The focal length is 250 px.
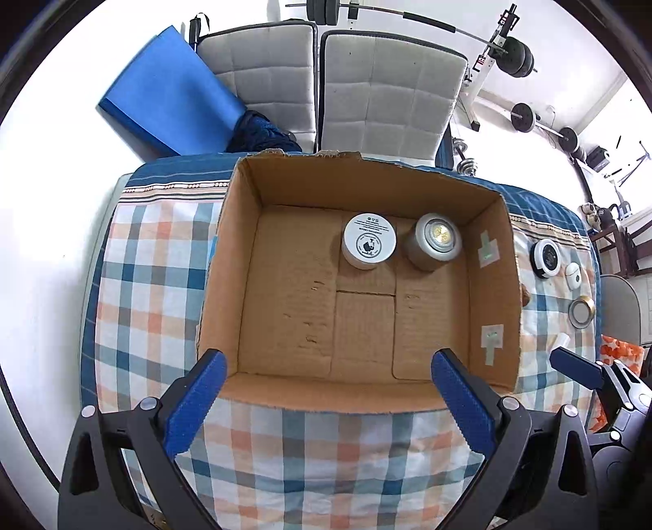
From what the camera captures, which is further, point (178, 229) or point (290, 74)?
point (290, 74)

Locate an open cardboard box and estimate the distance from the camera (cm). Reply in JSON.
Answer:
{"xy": [228, 261], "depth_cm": 24.3}

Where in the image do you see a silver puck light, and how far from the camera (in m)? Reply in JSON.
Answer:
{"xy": [434, 241], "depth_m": 0.275}

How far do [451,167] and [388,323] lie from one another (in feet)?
3.864

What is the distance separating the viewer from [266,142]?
2.127 ft

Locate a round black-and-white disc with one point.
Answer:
(546, 258)

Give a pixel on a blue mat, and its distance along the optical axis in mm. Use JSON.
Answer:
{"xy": [167, 106], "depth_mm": 391}

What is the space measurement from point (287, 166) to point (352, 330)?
209mm

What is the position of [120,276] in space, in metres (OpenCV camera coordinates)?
(-0.340, -0.003, 0.302)

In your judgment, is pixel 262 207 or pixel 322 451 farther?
pixel 262 207

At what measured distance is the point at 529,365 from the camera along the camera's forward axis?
0.970 ft

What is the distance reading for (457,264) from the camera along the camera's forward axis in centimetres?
32.7

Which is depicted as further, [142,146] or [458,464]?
[142,146]

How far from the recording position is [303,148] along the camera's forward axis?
72.7 cm

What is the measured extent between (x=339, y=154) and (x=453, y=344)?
0.912 ft

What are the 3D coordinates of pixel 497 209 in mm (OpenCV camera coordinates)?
(216, -88, 257)

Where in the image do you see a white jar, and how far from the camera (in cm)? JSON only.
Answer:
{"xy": [369, 241], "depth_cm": 29.4}

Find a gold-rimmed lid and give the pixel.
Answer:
(582, 312)

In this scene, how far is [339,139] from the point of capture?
67.4 centimetres

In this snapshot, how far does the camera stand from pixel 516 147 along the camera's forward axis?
132.5 centimetres

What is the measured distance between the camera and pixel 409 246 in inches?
12.05

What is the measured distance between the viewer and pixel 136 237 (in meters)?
0.317

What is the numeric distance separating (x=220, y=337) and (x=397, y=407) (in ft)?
0.596
